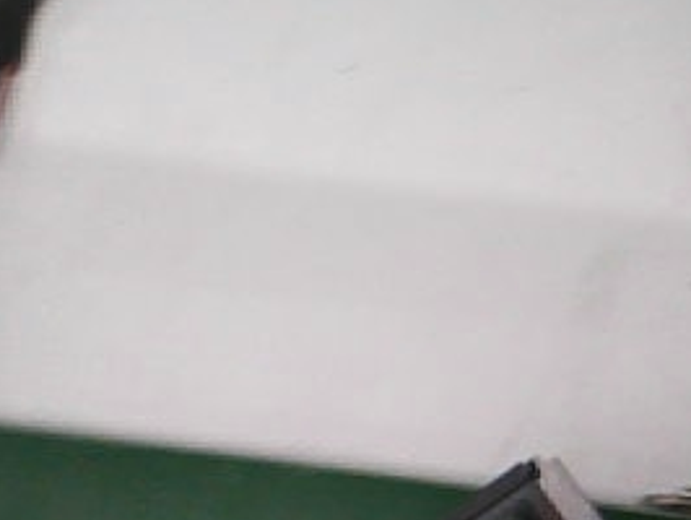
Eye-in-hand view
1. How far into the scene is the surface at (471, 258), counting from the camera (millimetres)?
322mm.
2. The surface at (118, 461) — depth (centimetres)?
25.4cm.
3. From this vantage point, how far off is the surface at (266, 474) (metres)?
0.249m.
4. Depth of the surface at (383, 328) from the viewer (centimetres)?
32.2cm.
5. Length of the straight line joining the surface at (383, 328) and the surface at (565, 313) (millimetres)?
46mm.
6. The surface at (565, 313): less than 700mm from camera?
Yes.
